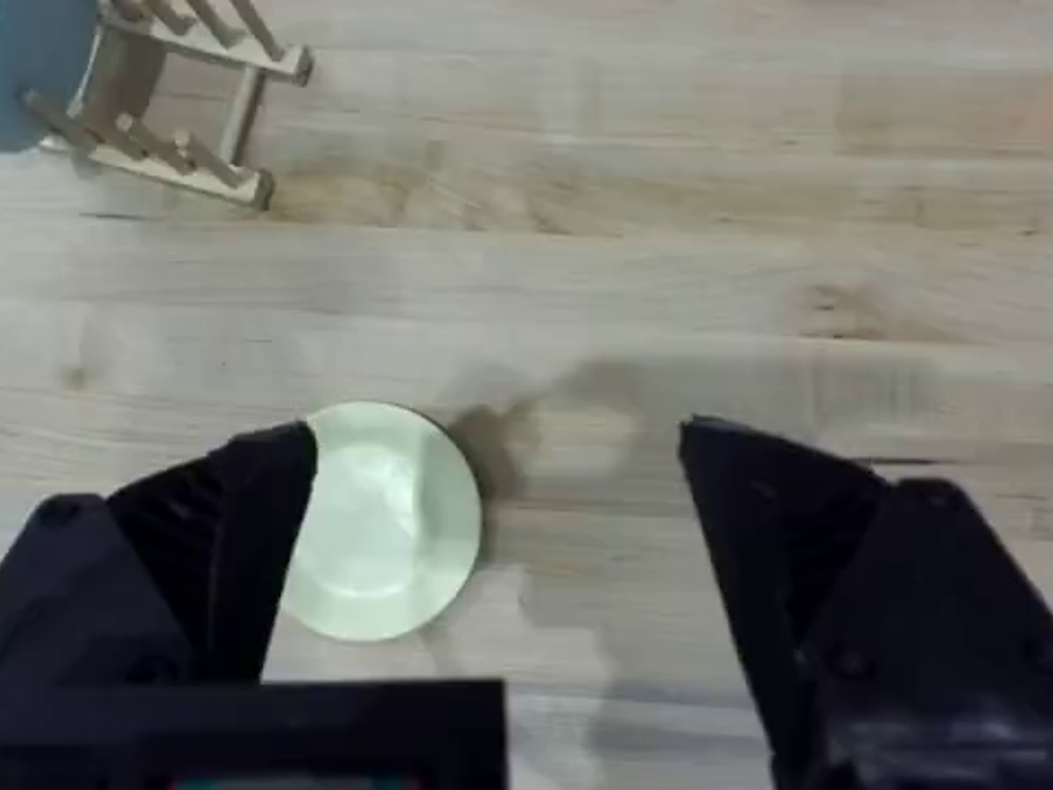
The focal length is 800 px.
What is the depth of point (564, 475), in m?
0.393
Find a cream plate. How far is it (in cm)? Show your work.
Pixel: (391, 525)
Endpoints: (371, 638), (404, 410)
Span in the image = √((404 - 371)² + (638 - 410)²) = 230 px
True span ≈ 11.1 cm
Distance = focal length · true span / span in the image = 800 · 11.1 / 230 = 38.6 cm
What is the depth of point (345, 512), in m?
0.392
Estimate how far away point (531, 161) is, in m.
0.403
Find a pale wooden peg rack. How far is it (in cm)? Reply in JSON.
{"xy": [99, 132], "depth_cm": 39.4}
